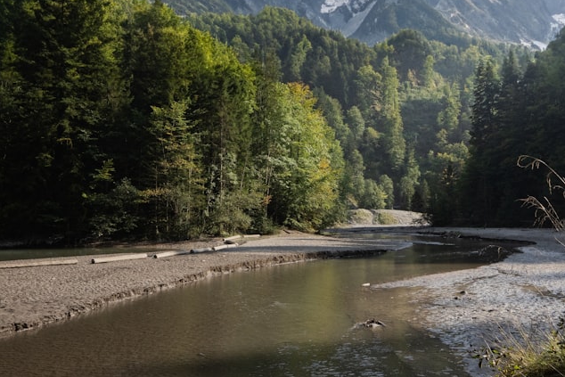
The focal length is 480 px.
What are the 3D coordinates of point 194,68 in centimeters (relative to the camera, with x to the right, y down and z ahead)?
(-735, -1008, 3982)

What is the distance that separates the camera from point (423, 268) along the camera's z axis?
23.5m

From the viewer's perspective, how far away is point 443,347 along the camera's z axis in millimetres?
9957

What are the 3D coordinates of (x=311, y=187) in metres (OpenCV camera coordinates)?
(2.96, -0.12, 48.95)

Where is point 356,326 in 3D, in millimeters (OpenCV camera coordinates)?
(1811, 3401, 11836)

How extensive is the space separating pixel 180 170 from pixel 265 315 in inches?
872

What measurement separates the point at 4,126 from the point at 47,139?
3010mm

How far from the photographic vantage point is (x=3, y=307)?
1299 centimetres

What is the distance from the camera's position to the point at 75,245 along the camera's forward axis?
3249cm

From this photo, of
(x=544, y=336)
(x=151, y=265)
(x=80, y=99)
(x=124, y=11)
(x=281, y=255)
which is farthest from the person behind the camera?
(x=124, y=11)

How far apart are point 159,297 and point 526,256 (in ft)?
69.4

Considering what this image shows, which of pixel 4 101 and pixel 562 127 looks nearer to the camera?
pixel 4 101

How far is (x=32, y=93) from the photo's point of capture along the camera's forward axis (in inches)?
1255

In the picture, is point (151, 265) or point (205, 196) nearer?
point (151, 265)

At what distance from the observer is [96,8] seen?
3606 centimetres

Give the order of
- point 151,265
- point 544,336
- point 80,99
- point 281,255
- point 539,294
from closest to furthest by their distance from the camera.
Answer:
point 544,336 → point 539,294 → point 151,265 → point 281,255 → point 80,99

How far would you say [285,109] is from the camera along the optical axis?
160 ft

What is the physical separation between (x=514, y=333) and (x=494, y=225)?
56.6 m

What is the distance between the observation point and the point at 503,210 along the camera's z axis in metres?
60.3

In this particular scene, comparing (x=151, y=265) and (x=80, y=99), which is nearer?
(x=151, y=265)

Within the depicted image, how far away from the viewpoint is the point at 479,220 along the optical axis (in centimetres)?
6581

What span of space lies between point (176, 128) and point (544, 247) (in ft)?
87.9

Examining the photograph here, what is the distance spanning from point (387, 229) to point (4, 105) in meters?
58.9
